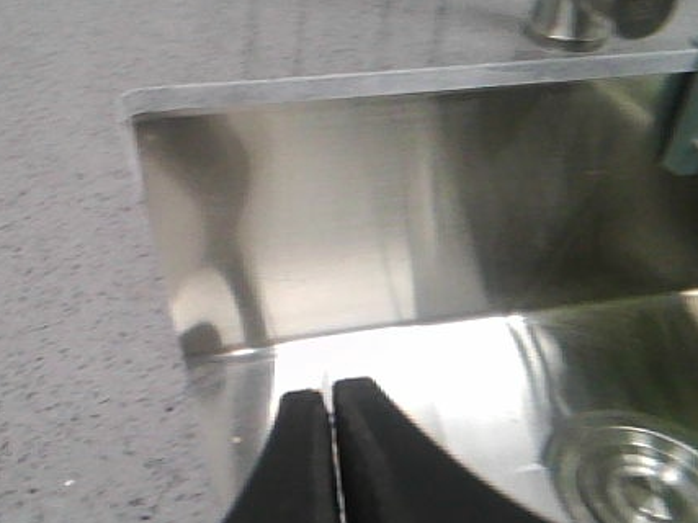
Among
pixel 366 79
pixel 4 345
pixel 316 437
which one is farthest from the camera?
pixel 366 79

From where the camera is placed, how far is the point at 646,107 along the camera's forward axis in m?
0.569

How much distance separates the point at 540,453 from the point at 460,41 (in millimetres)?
273

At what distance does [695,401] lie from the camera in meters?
0.566

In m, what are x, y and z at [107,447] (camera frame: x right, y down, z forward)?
(-0.071, 0.055, 0.232)

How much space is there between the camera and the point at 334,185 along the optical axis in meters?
0.518

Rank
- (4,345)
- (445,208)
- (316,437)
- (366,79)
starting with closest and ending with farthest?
(316,437) → (4,345) → (366,79) → (445,208)

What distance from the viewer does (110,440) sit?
234mm

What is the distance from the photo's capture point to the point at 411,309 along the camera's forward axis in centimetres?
61.2

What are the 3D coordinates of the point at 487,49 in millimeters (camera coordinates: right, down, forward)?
(89, -137, 535)

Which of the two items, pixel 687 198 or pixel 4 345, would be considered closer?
pixel 4 345

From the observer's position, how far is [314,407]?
115 millimetres

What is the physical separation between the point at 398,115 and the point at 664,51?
0.222 m

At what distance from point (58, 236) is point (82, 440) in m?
0.109

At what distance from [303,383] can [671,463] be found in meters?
0.237

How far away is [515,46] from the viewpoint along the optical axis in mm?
542

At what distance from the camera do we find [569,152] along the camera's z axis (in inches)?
22.13

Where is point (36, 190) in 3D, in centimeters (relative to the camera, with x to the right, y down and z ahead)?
(-13.4, -3.1, 33.6)

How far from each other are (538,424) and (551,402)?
0.062ft

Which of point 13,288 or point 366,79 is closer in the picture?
point 13,288

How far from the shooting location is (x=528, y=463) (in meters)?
0.538

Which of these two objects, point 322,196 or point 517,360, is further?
point 517,360

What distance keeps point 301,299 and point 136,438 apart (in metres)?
0.332
